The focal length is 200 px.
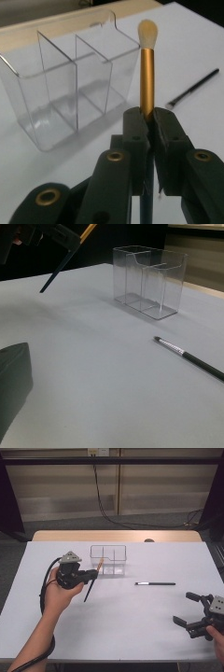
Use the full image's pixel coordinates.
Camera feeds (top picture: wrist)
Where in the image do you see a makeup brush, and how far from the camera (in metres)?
(147, 70), 0.084 metres

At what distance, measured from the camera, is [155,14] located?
47.1cm

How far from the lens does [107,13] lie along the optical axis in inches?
8.77

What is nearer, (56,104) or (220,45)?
(56,104)

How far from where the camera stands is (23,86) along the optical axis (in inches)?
5.65

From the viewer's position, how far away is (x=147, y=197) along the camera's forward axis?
0.093 m

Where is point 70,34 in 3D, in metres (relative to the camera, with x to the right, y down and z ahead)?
(-0.042, -0.079, 0.211)

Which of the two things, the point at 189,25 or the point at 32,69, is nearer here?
the point at 32,69

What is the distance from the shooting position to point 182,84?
1.032ft

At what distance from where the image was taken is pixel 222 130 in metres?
0.262

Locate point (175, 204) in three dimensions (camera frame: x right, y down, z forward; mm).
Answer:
(62, 91, 193)

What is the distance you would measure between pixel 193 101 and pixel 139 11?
0.329 meters

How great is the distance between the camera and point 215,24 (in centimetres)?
47.8

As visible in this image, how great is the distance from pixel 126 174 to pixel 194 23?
0.505 m

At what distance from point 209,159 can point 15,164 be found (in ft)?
0.624

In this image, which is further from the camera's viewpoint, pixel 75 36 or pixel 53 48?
pixel 75 36

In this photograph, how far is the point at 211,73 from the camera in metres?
0.334

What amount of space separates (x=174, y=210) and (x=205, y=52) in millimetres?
316
